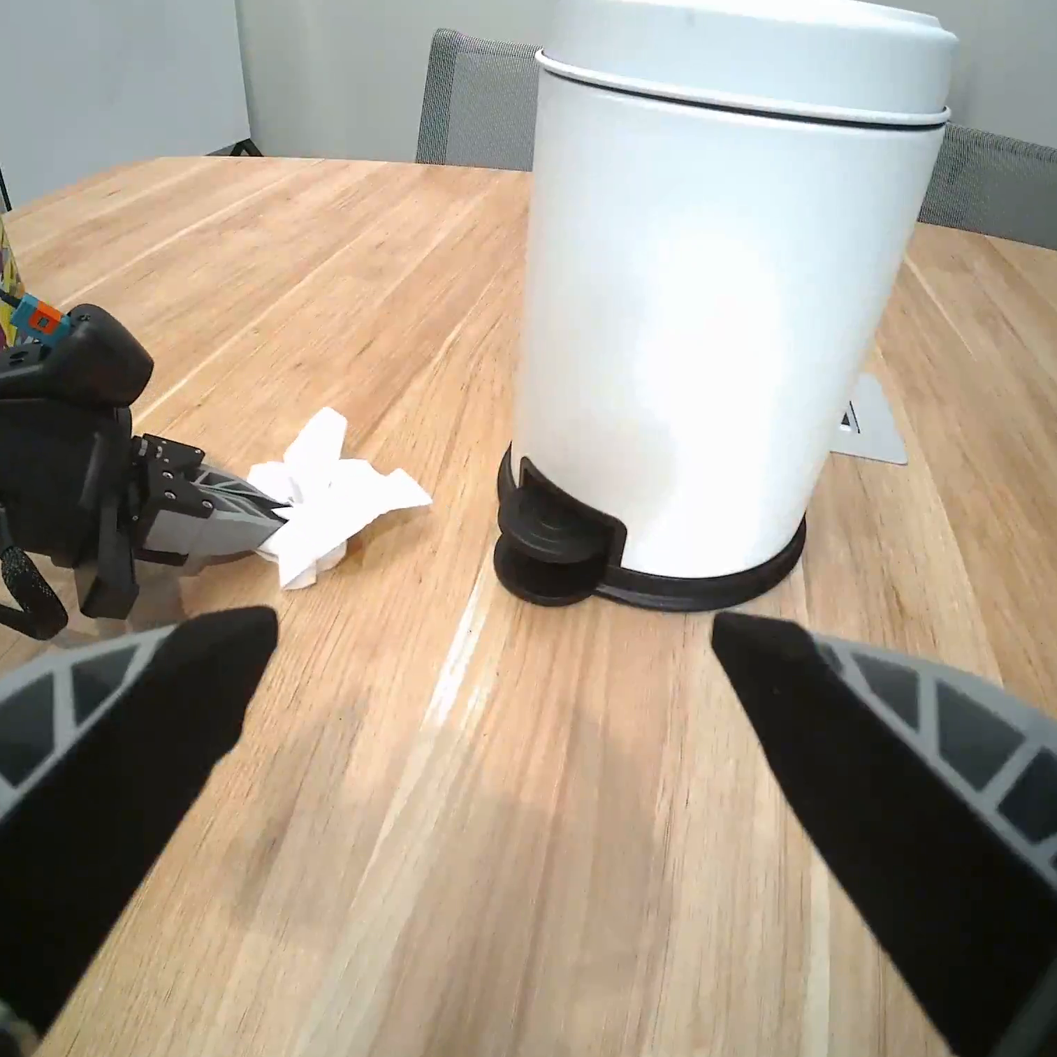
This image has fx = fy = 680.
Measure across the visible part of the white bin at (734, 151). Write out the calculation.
Actual span ≈ 14.7 cm
Opposite edges: (526, 282), (879, 316)
Apparent span = sqrt((879 - 526)^2 + (316 - 282)^2) = 355 px
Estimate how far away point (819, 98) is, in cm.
19.7
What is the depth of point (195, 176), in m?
0.935
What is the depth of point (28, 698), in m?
0.071
